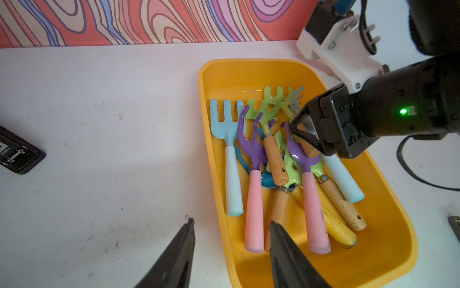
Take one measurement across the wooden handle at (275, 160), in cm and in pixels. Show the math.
Real size ≈ 8.3 cm
Endpoints: (267, 136), (283, 185)
Apparent size = sqrt((283 - 267)^2 + (185 - 136)^2) = 52 px
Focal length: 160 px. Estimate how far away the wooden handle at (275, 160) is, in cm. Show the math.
Depth = focal length * real size / apparent size = 160 * 8.3 / 52 = 25.5 cm
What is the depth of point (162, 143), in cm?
28.4
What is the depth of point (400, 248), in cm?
20.1
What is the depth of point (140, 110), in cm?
31.0
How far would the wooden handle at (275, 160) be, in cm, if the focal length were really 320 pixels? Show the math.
Depth = focal length * real size / apparent size = 320 * 8.3 / 52 = 51.1 cm
